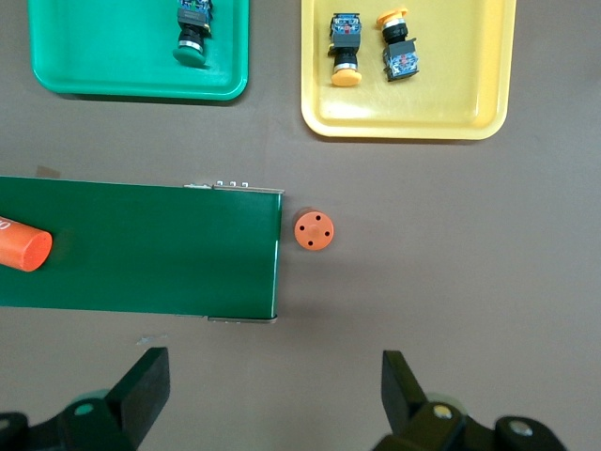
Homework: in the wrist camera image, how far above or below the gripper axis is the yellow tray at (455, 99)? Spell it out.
up nineteen centimetres
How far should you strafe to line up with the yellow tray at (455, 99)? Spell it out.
right twenty-two centimetres
